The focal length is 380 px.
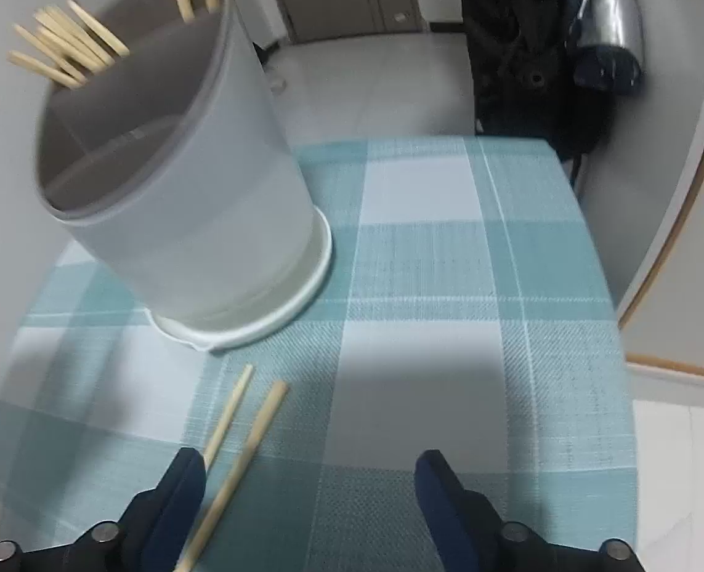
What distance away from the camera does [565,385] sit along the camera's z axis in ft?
0.465

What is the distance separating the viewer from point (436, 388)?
15.3 cm

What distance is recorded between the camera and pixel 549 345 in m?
0.155

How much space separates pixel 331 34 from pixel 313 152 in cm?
236.3

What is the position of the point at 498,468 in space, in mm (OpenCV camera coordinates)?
(58, 67, 126)

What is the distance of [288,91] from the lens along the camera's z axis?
154.7 centimetres

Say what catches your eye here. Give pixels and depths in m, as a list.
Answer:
- holder (203, 199): 0.124 m
- checked cloth (456, 272): 0.191 m
- table (517, 249): 0.195 m

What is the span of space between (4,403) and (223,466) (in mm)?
219

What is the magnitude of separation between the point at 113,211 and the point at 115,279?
0.170 metres

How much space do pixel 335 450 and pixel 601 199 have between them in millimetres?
487

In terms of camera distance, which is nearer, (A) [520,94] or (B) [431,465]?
(B) [431,465]

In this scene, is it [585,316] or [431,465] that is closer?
[431,465]

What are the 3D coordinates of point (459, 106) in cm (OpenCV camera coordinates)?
(38.2, -63.9, 119.1)

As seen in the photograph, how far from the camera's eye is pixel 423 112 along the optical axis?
119.2 centimetres

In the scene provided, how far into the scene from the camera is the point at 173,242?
129 millimetres

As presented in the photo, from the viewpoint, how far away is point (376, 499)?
0.127 metres

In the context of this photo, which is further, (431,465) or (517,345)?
(517,345)

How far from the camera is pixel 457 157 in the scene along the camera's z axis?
25.9 cm
